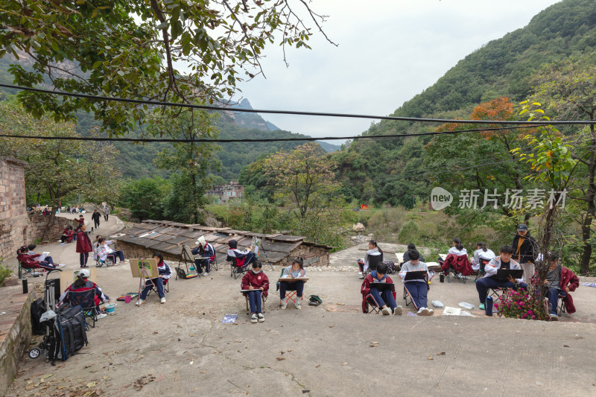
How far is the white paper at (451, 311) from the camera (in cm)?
619.1
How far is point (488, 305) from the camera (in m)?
5.96
